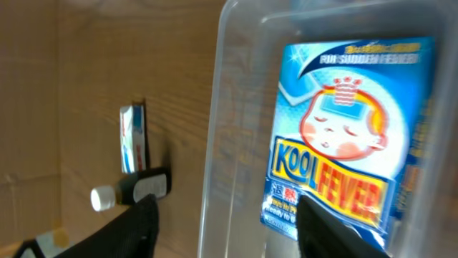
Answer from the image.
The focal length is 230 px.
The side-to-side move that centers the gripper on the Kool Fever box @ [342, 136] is 3.5 inches right.
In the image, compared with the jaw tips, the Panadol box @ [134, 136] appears higher.
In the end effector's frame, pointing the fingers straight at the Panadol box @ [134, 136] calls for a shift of 6.4 inches left and 4.3 inches down.
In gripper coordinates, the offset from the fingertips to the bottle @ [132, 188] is 5.4 inches left, 5.8 inches down and 7.7 inches forward.
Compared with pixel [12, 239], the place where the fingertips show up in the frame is higher.
